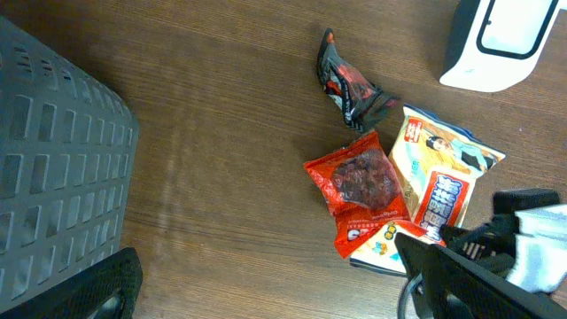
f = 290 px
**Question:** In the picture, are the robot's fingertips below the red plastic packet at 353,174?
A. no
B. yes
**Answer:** B. yes

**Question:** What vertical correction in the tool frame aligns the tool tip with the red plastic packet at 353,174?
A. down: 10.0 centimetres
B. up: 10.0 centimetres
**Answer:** A. down: 10.0 centimetres

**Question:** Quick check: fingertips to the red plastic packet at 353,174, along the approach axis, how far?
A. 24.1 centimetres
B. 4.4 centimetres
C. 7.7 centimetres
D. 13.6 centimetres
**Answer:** A. 24.1 centimetres

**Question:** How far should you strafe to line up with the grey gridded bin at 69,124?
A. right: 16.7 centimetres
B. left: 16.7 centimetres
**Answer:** B. left: 16.7 centimetres

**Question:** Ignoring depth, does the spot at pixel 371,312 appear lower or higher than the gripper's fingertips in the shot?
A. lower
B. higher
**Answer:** A. lower

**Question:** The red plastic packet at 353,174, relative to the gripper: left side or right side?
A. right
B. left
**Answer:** A. right

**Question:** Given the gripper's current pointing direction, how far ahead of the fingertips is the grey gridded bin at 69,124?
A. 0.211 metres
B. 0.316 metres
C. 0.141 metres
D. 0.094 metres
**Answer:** C. 0.141 metres

